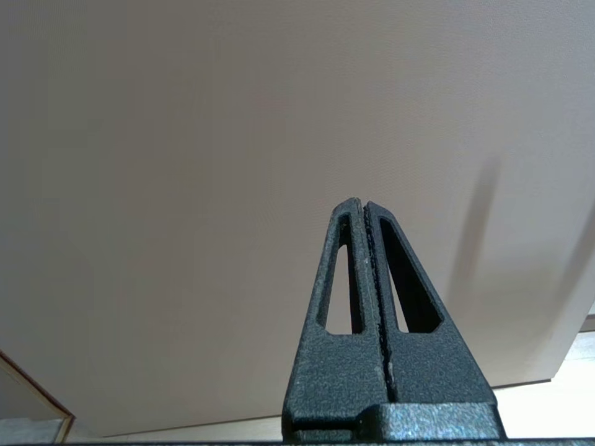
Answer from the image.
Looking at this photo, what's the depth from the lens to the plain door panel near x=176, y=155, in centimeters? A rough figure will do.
Around 45 centimeters.
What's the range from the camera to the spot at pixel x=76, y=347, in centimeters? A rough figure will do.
Its depth is about 68 centimeters.
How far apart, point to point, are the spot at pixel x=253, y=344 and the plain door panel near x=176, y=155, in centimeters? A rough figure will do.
It comes to 36 centimeters.
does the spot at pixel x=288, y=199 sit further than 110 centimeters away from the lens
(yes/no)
no
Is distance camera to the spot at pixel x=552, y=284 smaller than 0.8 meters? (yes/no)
yes
